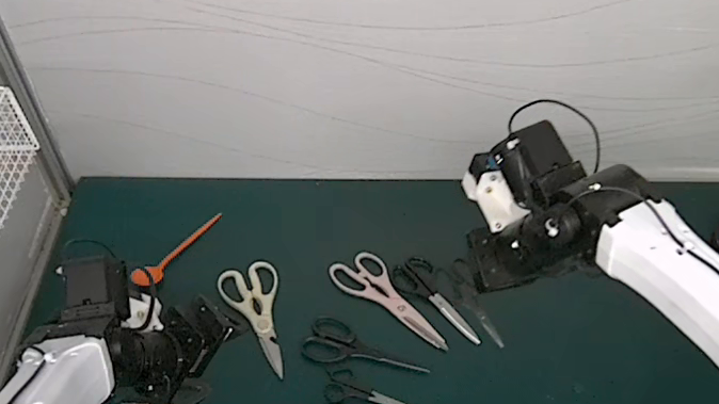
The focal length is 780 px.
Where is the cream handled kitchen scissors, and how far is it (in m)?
(254, 290), 1.095 m
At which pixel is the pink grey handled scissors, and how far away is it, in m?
(366, 275), 1.117 m
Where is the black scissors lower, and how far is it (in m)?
(344, 386), 1.004 m
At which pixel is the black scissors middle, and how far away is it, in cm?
(331, 342), 104.6 cm
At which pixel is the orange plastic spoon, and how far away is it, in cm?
(157, 274), 111.3 cm
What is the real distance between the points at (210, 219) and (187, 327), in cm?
38.2
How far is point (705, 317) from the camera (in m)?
0.575
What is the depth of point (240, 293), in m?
1.094
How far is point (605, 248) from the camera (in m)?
0.638
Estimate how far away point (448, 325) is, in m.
1.068
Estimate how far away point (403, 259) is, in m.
1.131
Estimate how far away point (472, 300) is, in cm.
89.3
